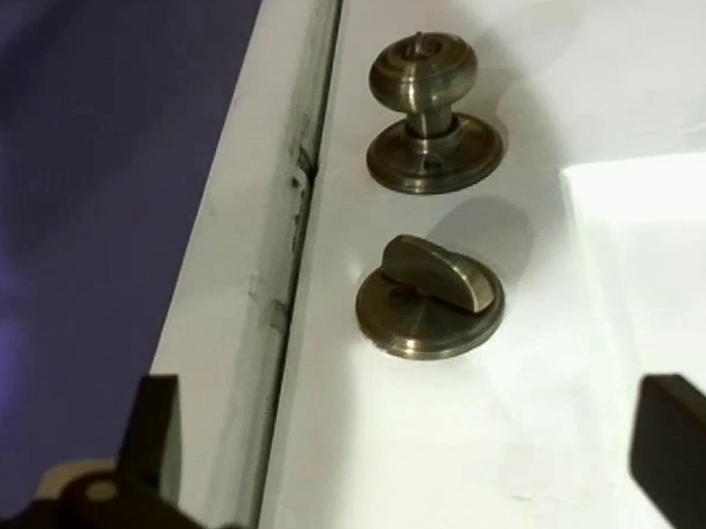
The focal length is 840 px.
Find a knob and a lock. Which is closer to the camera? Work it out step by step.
Knob: pixel (425, 107), depth ≈ 39.9 cm
Lock: pixel (431, 302), depth ≈ 35.0 cm
Comparison: 35.0 < 39.9
Closer to the camera: lock
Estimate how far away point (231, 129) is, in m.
0.46
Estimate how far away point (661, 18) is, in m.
0.49
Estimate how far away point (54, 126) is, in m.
0.55
